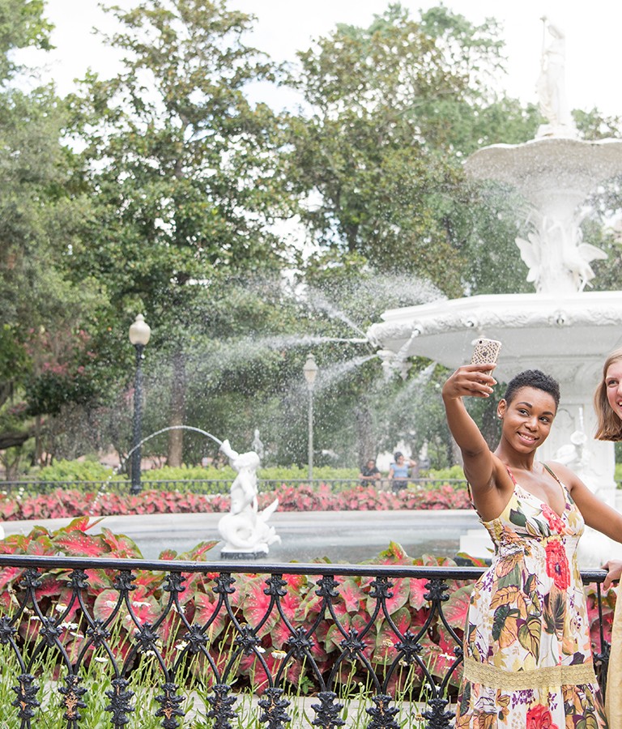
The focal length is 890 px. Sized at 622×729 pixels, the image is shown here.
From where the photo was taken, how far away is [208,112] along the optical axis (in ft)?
84.3

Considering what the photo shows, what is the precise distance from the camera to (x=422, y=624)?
12.5ft

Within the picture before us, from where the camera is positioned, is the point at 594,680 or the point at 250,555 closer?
the point at 594,680

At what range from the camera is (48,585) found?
4.15 metres

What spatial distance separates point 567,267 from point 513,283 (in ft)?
60.2

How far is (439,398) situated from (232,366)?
8.37 meters

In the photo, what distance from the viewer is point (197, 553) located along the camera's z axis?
440 centimetres

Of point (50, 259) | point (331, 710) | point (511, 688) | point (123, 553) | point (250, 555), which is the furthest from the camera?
point (50, 259)

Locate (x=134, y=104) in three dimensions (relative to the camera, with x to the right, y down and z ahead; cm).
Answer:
(-517, -760, 2602)

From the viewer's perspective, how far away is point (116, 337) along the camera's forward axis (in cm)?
2456

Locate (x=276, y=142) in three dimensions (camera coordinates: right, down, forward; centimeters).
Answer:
(-96, -621, 2488)

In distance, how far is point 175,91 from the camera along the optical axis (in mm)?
25062

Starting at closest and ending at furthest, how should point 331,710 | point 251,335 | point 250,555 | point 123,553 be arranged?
point 331,710 < point 123,553 < point 250,555 < point 251,335

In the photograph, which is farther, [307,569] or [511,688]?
[307,569]

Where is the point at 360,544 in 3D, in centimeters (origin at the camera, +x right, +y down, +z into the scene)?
(60, 217, 1071)

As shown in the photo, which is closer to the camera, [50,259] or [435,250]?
[50,259]

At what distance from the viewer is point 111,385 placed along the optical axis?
84.6 feet

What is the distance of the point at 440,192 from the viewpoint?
86.6 ft

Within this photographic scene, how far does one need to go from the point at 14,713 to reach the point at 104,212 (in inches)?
832

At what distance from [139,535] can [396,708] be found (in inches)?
345

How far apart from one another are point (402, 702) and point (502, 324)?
512 cm

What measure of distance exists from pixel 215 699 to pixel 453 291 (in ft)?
76.4

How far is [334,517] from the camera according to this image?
511 inches
